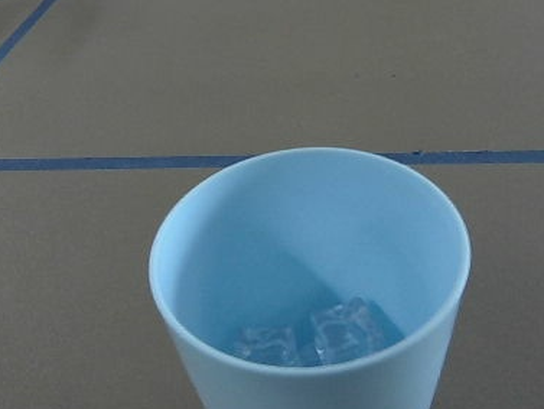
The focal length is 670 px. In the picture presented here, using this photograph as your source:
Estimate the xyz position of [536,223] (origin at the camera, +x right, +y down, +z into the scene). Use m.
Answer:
(0.113, 0.008, 0.283)

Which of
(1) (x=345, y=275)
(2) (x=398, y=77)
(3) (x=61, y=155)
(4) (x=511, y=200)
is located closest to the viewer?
(1) (x=345, y=275)

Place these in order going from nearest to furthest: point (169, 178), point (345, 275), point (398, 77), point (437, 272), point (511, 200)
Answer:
point (437, 272) < point (345, 275) < point (511, 200) < point (169, 178) < point (398, 77)

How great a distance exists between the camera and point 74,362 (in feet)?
0.826

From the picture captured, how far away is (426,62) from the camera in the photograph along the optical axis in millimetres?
398

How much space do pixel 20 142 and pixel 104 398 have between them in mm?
181

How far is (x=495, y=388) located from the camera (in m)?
0.225

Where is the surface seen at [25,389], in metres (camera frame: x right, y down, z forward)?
(-0.085, 0.064, 0.245)

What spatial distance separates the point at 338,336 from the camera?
0.664 feet

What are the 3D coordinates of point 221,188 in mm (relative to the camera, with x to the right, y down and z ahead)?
(-14, -4, 188)

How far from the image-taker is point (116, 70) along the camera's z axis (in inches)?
16.65

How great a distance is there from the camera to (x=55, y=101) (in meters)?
0.399

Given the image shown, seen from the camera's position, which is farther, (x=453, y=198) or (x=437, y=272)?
(x=453, y=198)

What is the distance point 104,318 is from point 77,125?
148 mm

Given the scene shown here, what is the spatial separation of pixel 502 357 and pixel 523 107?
0.167 metres

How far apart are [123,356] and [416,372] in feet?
0.443

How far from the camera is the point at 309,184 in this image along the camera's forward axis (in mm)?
197

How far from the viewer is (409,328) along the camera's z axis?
0.664 feet

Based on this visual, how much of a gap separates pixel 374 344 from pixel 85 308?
4.88 inches

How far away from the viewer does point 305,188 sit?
19.8 centimetres

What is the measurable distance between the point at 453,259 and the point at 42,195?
0.227 metres

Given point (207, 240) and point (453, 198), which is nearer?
point (207, 240)

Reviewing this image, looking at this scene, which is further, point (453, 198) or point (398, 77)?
point (398, 77)
